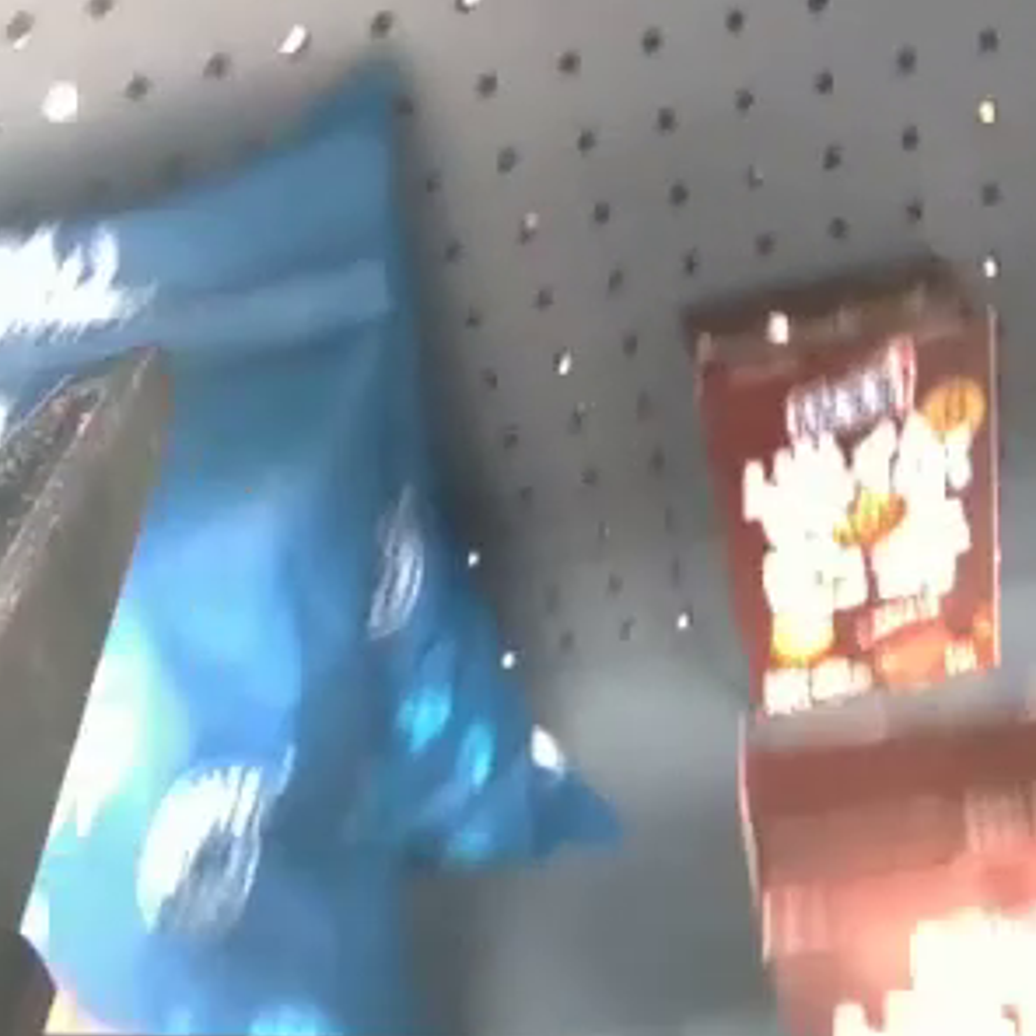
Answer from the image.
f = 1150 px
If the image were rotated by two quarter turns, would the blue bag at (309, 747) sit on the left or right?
right
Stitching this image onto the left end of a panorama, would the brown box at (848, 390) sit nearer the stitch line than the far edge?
yes
